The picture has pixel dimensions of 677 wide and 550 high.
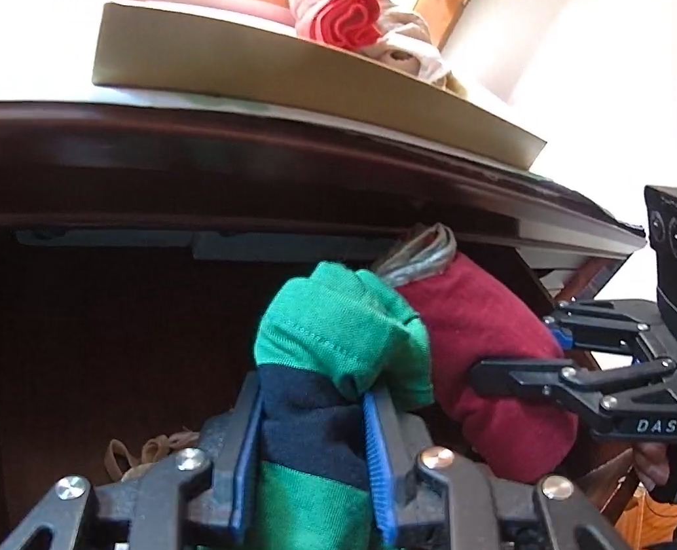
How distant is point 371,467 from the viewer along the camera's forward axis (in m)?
0.09

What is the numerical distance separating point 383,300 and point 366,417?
0.125ft

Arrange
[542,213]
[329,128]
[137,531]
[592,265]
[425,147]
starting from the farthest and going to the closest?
[592,265] > [542,213] > [425,147] > [329,128] > [137,531]

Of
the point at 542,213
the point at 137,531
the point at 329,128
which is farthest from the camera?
the point at 542,213

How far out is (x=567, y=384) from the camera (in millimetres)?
190

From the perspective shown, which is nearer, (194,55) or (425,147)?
(194,55)

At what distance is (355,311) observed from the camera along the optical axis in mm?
105

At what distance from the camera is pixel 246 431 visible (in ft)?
0.29

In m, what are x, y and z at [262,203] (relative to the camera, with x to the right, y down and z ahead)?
(-0.032, -0.030, 0.165)

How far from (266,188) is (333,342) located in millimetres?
79

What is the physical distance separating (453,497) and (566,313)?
0.768 feet

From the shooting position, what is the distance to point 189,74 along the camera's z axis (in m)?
0.12

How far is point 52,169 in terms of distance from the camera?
0.10 m

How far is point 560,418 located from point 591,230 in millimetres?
238

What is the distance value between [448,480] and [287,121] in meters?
0.13

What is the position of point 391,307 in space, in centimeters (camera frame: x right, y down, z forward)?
(1.7, 1.0, 12.4)

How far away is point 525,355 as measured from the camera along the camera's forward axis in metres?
0.22

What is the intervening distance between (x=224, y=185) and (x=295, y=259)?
0.19 metres

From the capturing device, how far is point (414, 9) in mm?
907

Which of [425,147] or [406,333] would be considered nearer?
[406,333]

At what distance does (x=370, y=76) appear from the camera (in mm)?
157

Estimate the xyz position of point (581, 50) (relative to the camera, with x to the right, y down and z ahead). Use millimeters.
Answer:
(655, -596, 795)

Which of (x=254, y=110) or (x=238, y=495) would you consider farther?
(x=254, y=110)
